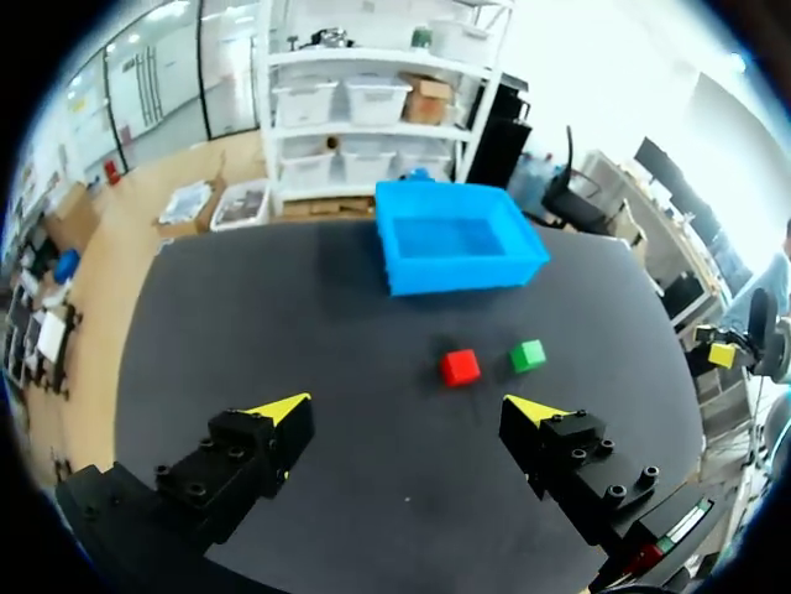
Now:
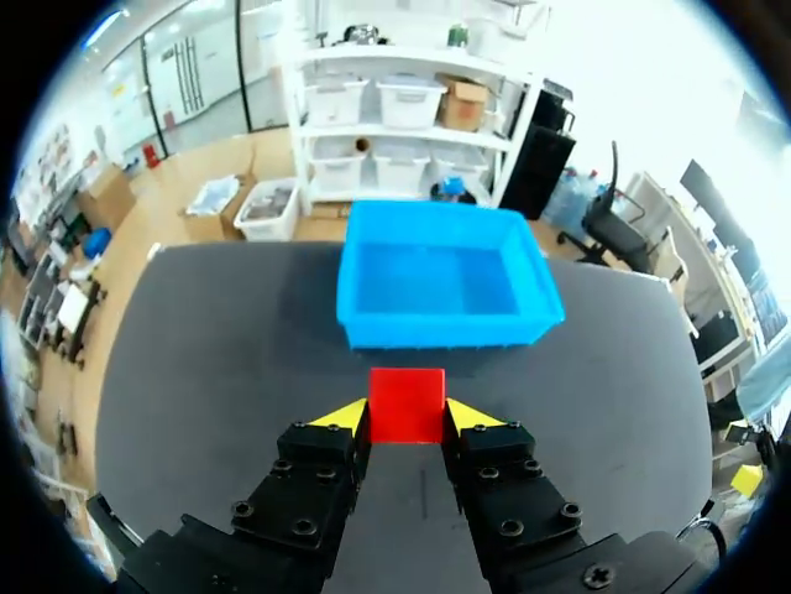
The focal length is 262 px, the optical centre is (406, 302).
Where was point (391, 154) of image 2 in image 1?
[358, 150]
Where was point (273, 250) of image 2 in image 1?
[297, 228]
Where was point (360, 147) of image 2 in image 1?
[330, 145]
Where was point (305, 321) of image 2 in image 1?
[345, 280]
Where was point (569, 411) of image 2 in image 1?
[563, 333]
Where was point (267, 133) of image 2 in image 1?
[226, 139]
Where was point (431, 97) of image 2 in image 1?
[398, 95]
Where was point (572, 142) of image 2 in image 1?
[528, 129]
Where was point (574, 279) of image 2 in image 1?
[545, 239]
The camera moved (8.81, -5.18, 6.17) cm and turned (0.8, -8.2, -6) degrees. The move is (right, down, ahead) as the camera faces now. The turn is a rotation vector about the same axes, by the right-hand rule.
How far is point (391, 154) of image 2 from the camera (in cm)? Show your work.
Same point in image 1: (358, 150)
Lens distortion: too large to triangulate
Estimated depth ~ 124.6 cm
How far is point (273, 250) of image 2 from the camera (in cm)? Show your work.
Same point in image 1: (297, 228)
Lens distortion: too large to triangulate
Estimated depth ~ 34.1 cm
